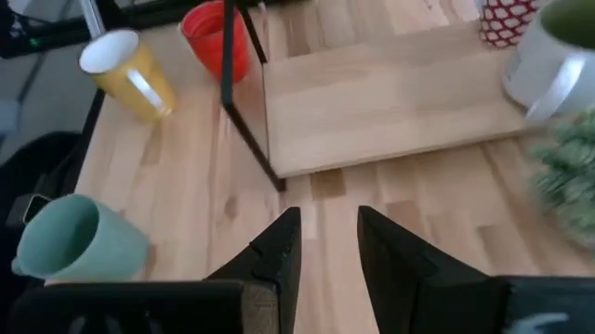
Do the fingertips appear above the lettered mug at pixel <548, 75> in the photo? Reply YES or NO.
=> NO
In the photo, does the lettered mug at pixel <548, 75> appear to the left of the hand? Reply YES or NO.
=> NO
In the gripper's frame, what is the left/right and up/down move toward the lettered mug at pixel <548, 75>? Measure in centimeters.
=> right by 23.3 cm, up by 3.7 cm
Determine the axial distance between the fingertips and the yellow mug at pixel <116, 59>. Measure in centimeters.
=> 34.9 cm
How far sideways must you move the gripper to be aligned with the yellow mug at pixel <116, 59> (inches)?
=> left by 10.7 in
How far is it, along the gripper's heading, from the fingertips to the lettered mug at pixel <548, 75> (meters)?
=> 0.217 m
